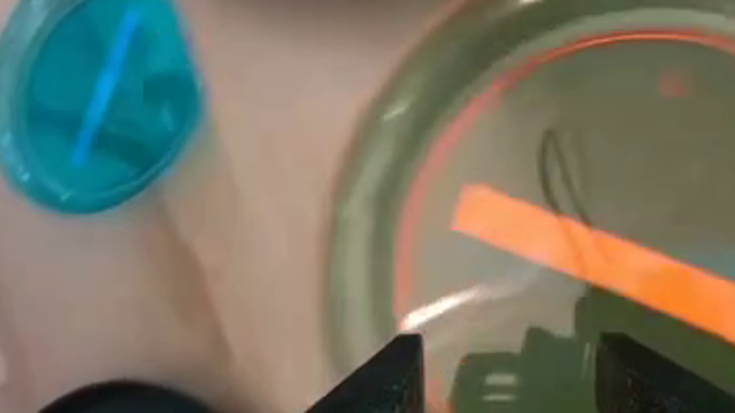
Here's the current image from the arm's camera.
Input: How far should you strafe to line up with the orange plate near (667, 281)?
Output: Right: 4.1cm.
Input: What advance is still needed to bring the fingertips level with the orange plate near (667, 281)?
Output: Roughly 5.4cm.
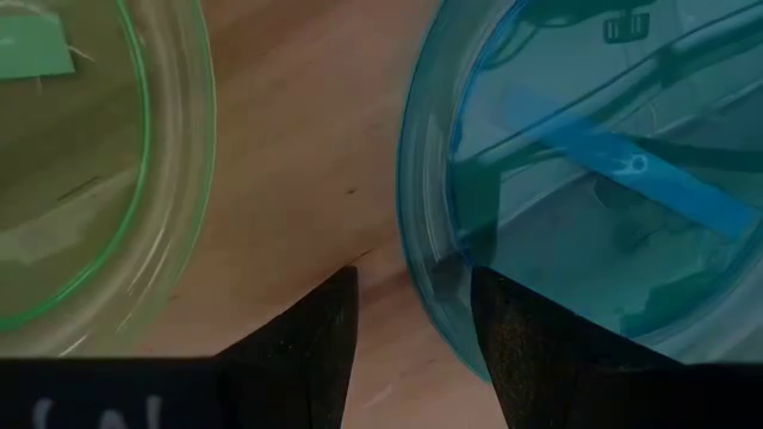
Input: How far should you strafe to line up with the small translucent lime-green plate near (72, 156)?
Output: Left: 8.1cm.
